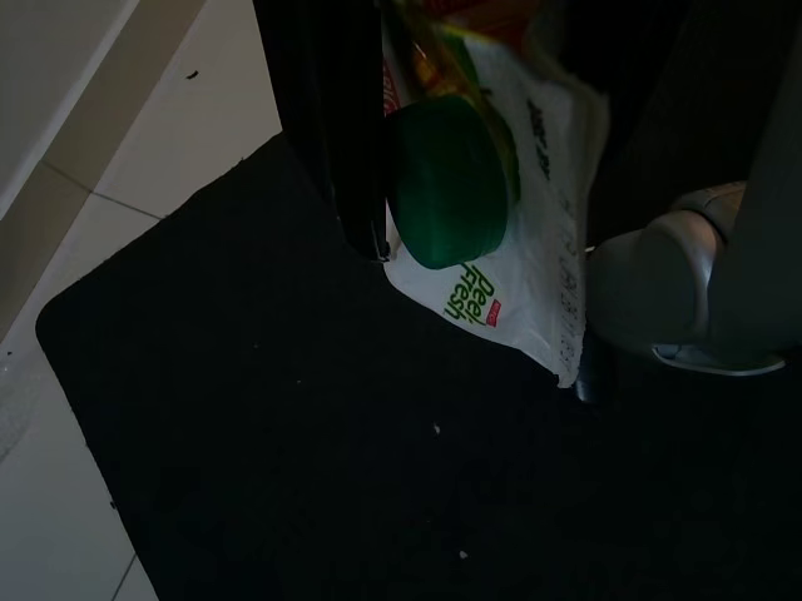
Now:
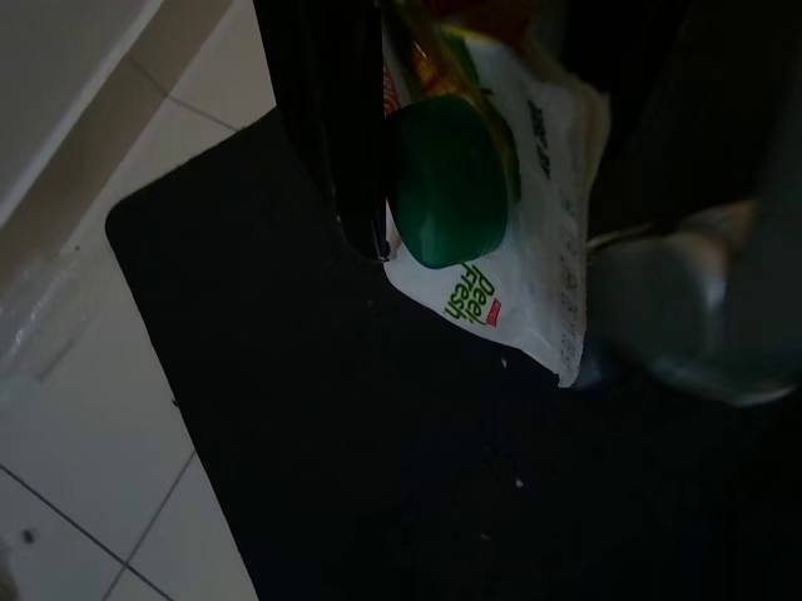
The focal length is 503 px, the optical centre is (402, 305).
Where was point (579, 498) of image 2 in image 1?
[518, 563]
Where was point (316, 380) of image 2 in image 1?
[249, 467]
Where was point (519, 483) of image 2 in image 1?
[457, 554]
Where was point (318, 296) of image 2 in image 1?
[245, 380]
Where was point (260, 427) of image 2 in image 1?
[197, 522]
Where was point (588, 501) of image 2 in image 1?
[527, 565]
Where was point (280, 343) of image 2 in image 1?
[211, 433]
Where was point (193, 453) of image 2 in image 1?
[134, 558]
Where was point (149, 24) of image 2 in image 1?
[65, 126]
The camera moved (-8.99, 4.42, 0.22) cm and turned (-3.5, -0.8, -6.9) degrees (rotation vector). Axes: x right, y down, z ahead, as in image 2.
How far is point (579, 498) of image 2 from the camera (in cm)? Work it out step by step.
In image 1: (518, 563)
Lens distortion: small
Corrected for the turn = (518, 563) rotated by (3.5, 0.8, 6.9) degrees = (493, 538)
Disparity in x = 493 - 579 = -86 px
Pixels from centre = 493 - 402 = 91 px
Depth = (focal length × move right - pixels from centre × move ahead) / disparity = (503 × (-8.99) - 91 × 0.22) / (-86) = (-4521.97 - 20.02) / (-86) = -4541.99 / (-86) = 52.8 cm
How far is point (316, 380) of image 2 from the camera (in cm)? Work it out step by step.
In image 1: (249, 467)
Lens distortion: small
Corrected for the turn = (249, 467) rotated by (3.5, 0.8, 6.9) degrees = (243, 415)
Disparity in x = 243 - 316 = -73 px
Pixels from centre = 243 - 402 = -159 px
Depth = (focal length × move right - pixels from centre × move ahead) / disparity = (503 × (-8.99) - (-159) × 0.22) / (-73) = (-4521.97 - (-34.98)) / (-73) = -4486.99 / (-73) = 61.5 cm
